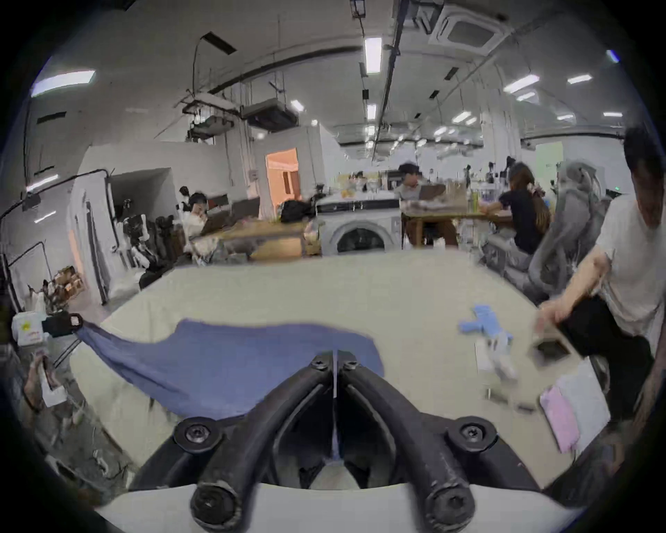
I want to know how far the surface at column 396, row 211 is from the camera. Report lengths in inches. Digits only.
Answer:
50.6
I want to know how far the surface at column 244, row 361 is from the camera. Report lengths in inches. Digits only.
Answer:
16.3
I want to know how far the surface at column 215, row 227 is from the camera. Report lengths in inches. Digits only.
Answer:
54.5
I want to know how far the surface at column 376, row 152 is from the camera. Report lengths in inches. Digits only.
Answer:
280.3
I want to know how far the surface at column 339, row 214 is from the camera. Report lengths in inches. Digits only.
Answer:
53.2
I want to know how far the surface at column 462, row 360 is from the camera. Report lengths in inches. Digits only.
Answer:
13.6
